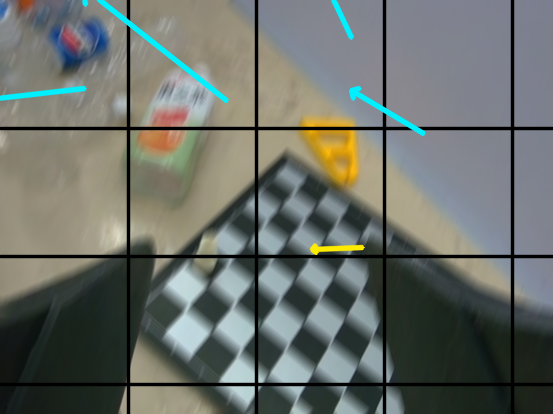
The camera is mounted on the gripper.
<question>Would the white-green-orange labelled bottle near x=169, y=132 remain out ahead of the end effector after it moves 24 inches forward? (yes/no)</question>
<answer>No</answer>
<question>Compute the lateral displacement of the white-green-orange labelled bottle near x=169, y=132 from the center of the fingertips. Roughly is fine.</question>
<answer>The off-center distance of the white-green-orange labelled bottle near x=169, y=132 from the gripper centerline is 4 inches to the left.</answer>
